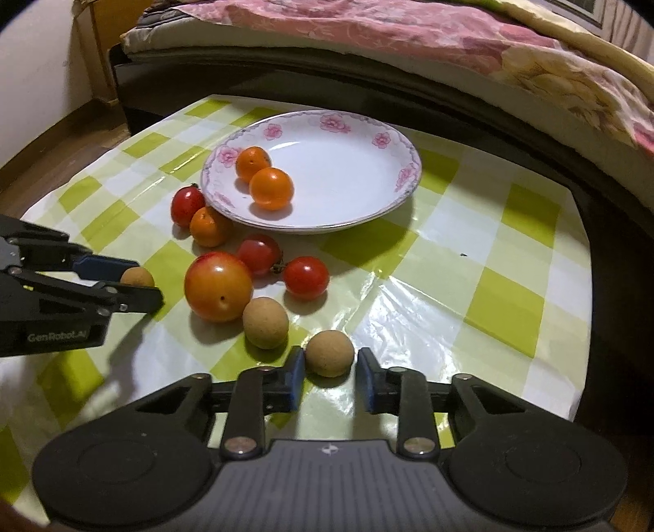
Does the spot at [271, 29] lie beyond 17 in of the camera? Nope
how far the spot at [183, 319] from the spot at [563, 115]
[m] 0.357 m
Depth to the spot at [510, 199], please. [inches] 9.8 in
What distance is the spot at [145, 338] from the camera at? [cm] 17.9 cm
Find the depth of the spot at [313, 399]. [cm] 15.9 cm
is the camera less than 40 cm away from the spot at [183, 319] Yep
